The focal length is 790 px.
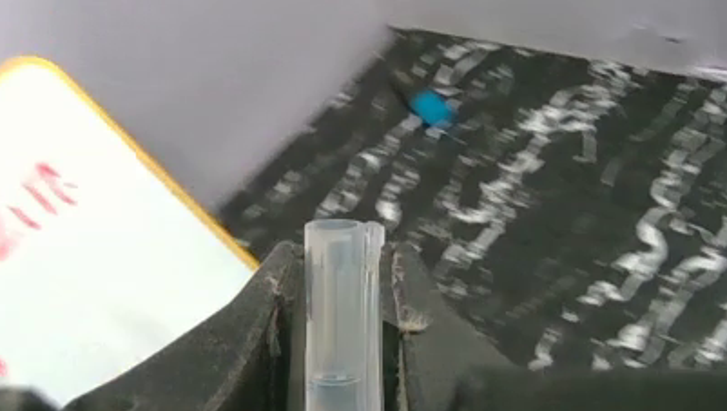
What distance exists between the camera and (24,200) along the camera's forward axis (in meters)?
0.55

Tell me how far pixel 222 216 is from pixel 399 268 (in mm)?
652

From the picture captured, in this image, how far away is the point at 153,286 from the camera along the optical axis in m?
0.56

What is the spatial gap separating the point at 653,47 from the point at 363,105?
0.947ft

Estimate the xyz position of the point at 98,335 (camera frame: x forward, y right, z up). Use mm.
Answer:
(544, -180, -88)

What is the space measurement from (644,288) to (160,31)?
476 millimetres

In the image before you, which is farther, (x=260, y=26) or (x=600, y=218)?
(x=260, y=26)

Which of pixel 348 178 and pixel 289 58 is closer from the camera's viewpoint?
pixel 348 178

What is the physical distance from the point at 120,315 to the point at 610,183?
37.4cm

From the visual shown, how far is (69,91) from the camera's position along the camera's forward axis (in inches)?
22.21

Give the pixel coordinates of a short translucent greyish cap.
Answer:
[343, 332]

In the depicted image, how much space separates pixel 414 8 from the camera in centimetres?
85.6

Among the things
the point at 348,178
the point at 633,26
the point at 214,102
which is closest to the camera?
the point at 633,26

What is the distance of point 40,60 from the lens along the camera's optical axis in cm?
56.4

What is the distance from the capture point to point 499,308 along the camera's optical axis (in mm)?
560

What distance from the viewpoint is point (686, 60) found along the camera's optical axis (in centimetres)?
65.6

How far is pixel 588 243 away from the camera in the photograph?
570 millimetres

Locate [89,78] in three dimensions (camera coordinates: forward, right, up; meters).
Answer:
(0.686, -0.239, 0.111)
